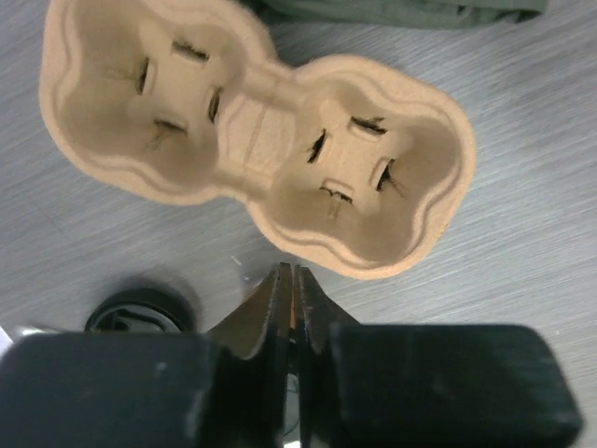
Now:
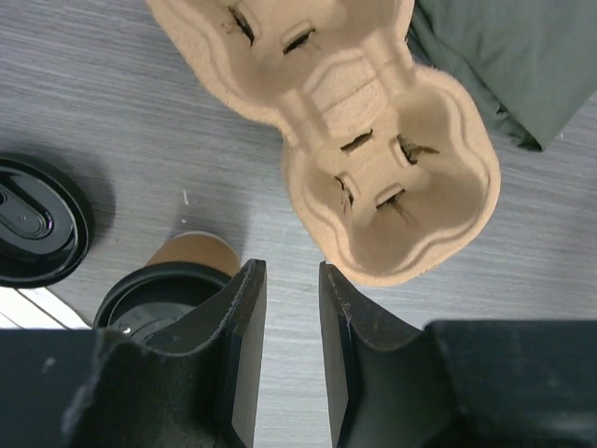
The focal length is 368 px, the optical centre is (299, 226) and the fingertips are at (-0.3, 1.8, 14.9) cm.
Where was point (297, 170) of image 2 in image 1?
[258, 219]
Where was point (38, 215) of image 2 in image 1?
[153, 325]
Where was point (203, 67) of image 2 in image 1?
[145, 190]
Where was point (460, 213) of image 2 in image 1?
[445, 159]
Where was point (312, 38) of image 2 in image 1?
[221, 98]
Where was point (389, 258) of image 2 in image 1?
[402, 237]
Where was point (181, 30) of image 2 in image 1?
[117, 177]
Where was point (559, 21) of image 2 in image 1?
out of view
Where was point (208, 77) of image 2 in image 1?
[152, 194]
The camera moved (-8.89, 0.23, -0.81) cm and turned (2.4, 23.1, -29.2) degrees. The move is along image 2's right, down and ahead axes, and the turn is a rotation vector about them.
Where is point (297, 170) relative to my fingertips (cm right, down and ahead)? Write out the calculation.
Match in image 1: (258, 219)
Lens distortion: small
With the camera's turn undone = (258, 219) rotated by (-2.4, -23.1, 29.2) degrees = (105, 172)
Disparity in x = 105 − 297 = -192 px
Pixels from centre = 105 − 299 = -194 px
Depth = (focal length × move right − pixels from centre × move ahead) / disparity = (368 × (-8.89) − (-194) × (-0.81)) / (-192) = (-3271.52 − 157.14) / (-192) = -3428.66 / (-192) = 17.9 cm
Right of the camera = (x − centre x) × depth / focal length = (297 − 299) × 17.9 / 368 = -0.1 cm
Down from the camera = (y − centre y) × depth / focal length = (170 − 226) × 17.9 / 368 = -2.7 cm
Offset = (right, down, depth) − fingertips = (-0.1, -2.7, 17.9) − (-0.3, 1.8, 14.9) = (0.2, -4.5, 3.0) cm
Is that point where the fingertips would close? no
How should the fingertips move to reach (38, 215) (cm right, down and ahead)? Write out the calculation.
Match in image 1: (153, 325)
Lens distortion: small
With the camera's turn undone = (153, 325) rotated by (-2.4, -23.1, 29.2) degrees = (-113, 218)
Disparity in x = -113 − 38 = -151 px
Pixels from centre = -113 − 299 = -412 px
Depth = (focal length × move right − pixels from centre × move ahead) / disparity = (368 × (-8.89) − (-412) × (-0.81)) / (-151) = (-3271.52 − 333.72) / (-151) = -3605.24 / (-151) = 23.9 cm
Right of the camera ≈ -17.2 cm
Down from the camera ≈ -0.7 cm
Offset = (right, down, depth) − fingertips = (-17.2, -0.7, 23.9) − (-0.3, 1.8, 14.9) = (-16.9, -2.5, 9.0) cm
Is that point where the fingertips would close? no
